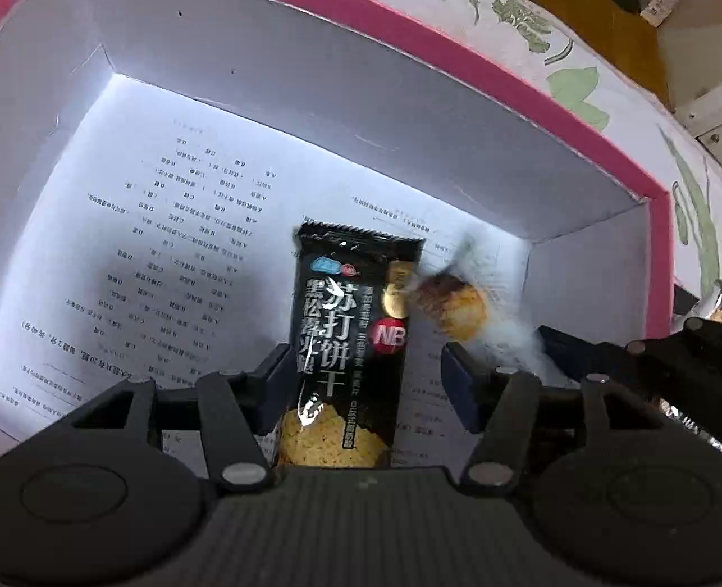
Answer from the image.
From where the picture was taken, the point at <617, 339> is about 16.5 cm away.
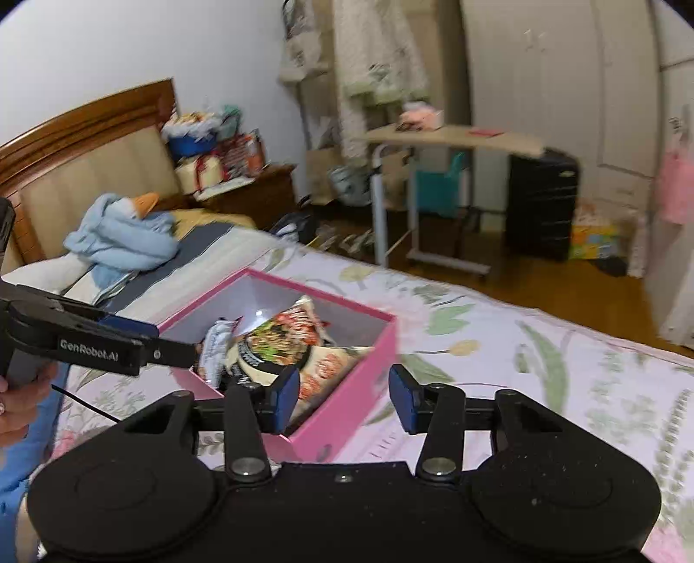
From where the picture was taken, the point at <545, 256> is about 138.7 cm away.
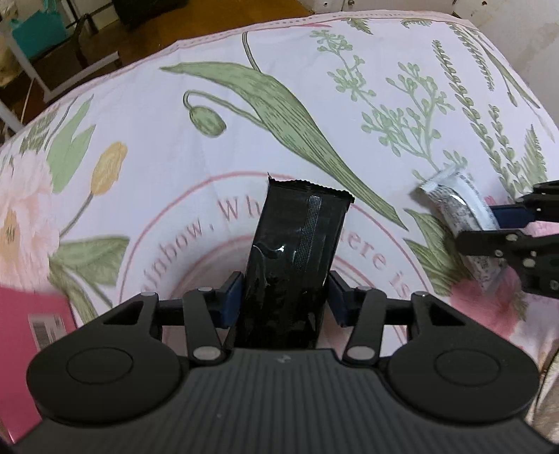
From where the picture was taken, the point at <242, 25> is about 85.0 cm away.
